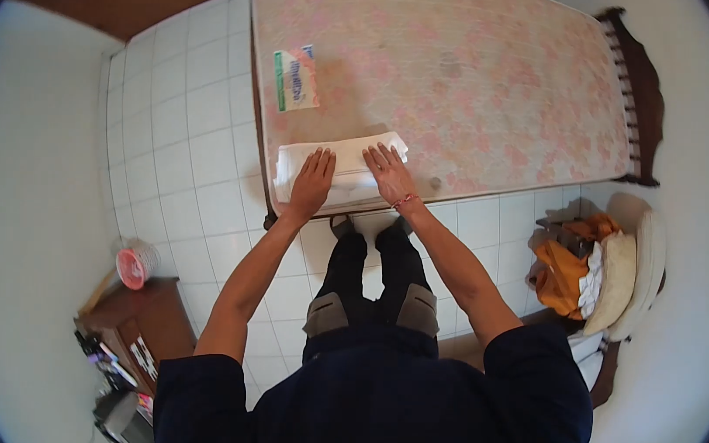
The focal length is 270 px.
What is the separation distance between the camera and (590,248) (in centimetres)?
103.0

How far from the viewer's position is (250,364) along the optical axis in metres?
1.660

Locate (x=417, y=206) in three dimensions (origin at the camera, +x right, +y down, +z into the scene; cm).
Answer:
(13.7, -3.3, 57.4)

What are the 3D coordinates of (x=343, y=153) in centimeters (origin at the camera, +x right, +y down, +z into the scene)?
(-2.6, -16.5, 63.9)

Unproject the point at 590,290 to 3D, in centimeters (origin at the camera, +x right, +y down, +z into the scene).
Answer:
(129.9, 38.0, 101.2)

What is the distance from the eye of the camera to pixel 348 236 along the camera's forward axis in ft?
4.358

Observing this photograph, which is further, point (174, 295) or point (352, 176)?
point (174, 295)

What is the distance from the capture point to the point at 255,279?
0.453 metres

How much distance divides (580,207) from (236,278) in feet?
7.168

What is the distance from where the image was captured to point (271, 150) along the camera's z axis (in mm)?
851

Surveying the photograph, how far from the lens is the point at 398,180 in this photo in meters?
0.585

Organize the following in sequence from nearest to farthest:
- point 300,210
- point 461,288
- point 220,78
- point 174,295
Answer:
1. point 461,288
2. point 300,210
3. point 220,78
4. point 174,295

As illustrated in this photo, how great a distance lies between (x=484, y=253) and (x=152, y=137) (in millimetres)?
2231

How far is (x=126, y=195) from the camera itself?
138.1 centimetres

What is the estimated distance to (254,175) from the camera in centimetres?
138.8

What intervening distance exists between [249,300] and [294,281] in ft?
3.594

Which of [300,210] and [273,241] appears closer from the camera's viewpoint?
[273,241]

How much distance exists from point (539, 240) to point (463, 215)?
1.834ft

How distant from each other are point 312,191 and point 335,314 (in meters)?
0.333

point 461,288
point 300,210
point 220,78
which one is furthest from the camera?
point 220,78

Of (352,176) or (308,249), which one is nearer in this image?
(352,176)

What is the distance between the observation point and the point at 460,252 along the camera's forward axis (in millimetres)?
470

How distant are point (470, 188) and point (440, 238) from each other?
516 mm
